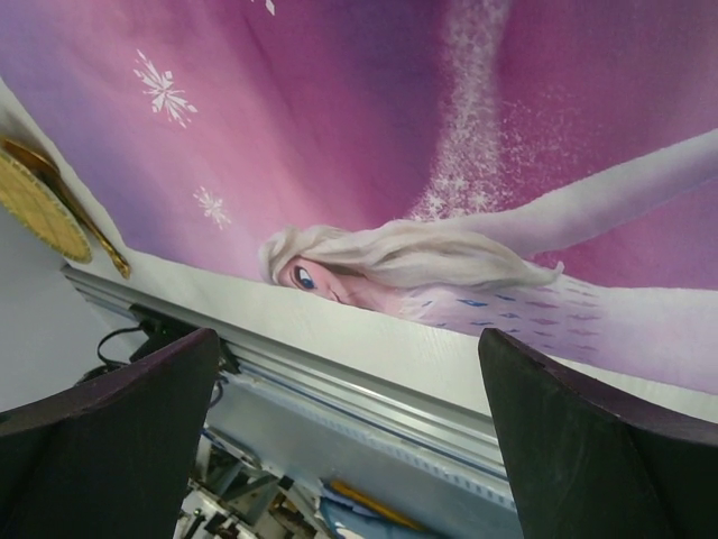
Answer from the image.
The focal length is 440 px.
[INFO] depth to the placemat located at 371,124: 0.190 m
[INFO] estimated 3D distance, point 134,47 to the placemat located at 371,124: 0.143 m
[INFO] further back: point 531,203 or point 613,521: Point 531,203
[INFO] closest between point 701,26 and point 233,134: Point 701,26
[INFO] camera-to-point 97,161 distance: 0.358 m
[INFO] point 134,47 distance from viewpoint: 0.232 m
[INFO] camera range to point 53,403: 0.083 m
